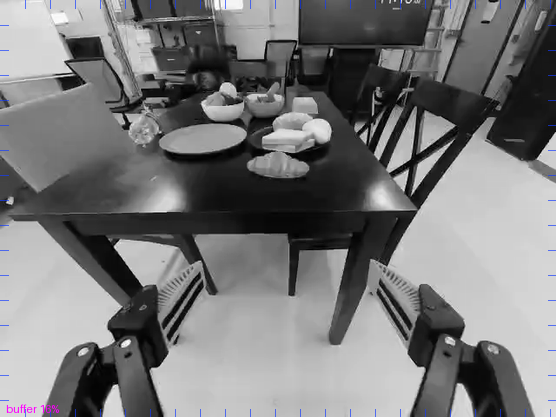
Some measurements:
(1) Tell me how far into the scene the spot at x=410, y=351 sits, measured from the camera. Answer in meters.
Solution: Around 0.12 m.
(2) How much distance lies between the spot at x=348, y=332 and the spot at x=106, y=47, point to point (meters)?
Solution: Roughly 5.34 m in a straight line.
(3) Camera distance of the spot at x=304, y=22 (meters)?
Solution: 2.73 m from the camera.
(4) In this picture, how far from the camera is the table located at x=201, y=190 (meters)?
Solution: 0.43 m, roughly.
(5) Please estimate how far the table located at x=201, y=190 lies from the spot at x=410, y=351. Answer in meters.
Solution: The distance is about 0.42 m.
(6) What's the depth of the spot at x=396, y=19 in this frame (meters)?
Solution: Roughly 2.73 m.
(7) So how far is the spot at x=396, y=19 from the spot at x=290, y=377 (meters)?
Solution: About 4.10 m apart.
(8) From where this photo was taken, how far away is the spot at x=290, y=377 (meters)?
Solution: About 0.75 m.
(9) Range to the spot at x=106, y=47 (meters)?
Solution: Somewhere near 3.36 m.
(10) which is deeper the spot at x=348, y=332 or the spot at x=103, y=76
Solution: The spot at x=103, y=76 sits farther back.
